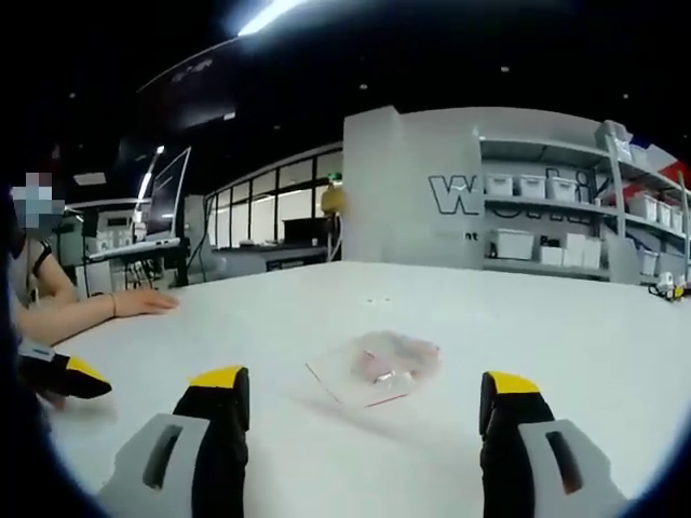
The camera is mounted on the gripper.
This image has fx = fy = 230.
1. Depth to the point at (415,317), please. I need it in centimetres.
33.9
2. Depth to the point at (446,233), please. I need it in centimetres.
336.0
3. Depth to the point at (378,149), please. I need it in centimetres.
362.5
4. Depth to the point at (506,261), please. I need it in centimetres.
231.3
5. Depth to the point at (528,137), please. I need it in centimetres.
242.0
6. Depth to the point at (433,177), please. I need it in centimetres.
334.7
